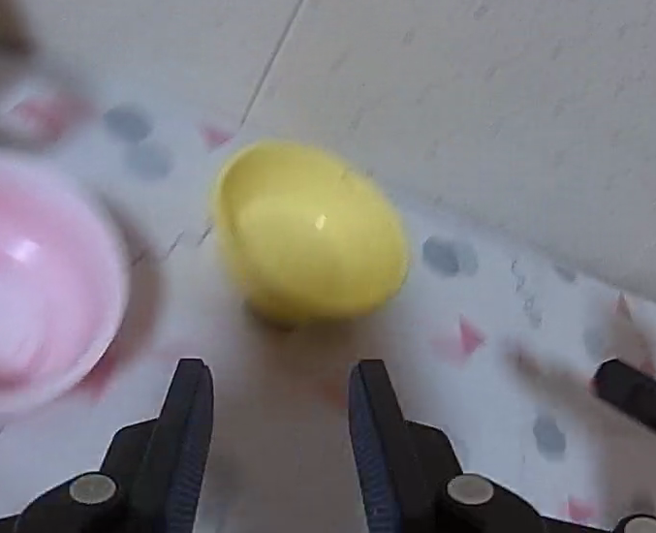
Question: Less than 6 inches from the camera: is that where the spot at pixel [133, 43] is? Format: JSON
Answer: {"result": false}

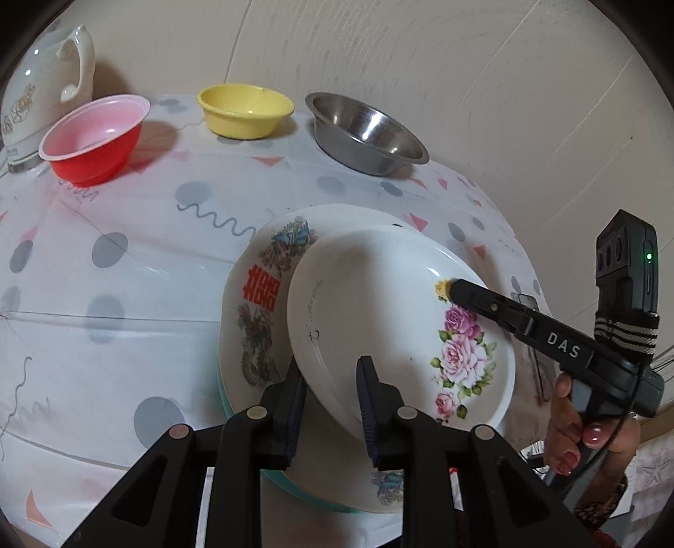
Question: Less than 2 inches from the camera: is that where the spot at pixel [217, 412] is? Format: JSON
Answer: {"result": false}

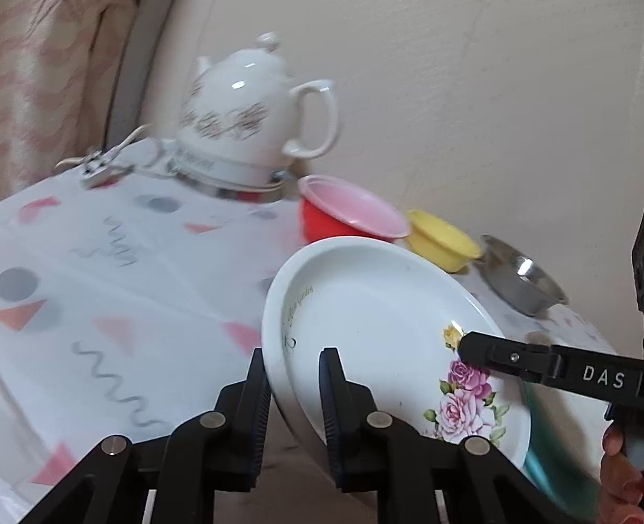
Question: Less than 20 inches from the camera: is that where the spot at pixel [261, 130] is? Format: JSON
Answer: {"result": true}

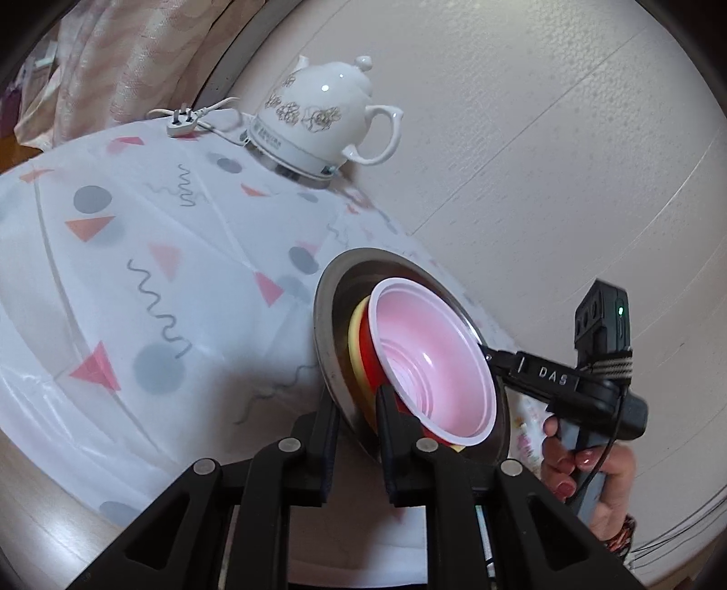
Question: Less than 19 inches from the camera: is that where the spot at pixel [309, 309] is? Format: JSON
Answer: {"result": true}

